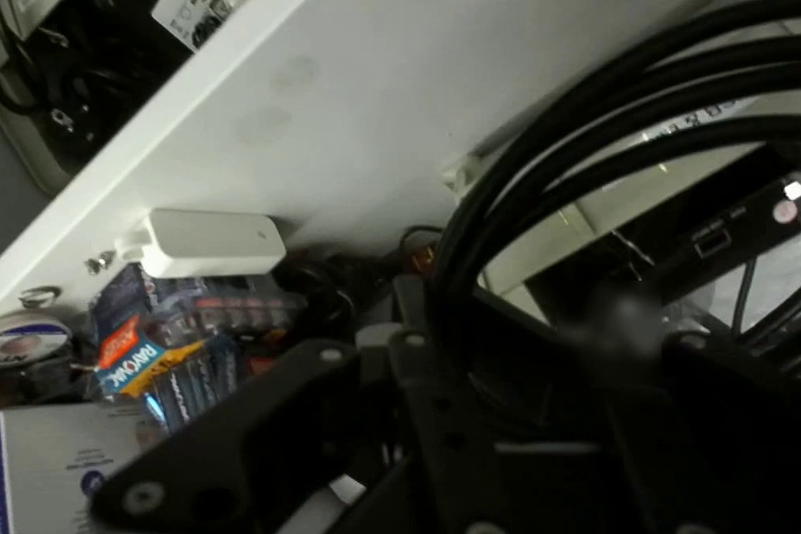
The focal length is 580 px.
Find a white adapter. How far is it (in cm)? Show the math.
Position in the image: (216, 242)
Endpoints: (116, 243), (284, 243)
Apparent size = 284 - 116 = 168 px
Actual size ≈ 7.8 cm
Depth = focal length * actual size / apparent size = 580 * 7.8 / 168 = 26.9 cm
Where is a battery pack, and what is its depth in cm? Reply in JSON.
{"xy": [132, 360], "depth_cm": 26.4}
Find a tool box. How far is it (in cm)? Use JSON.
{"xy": [516, 278], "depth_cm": 27.0}
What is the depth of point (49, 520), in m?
0.254
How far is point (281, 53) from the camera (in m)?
0.207
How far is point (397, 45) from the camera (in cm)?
22.7
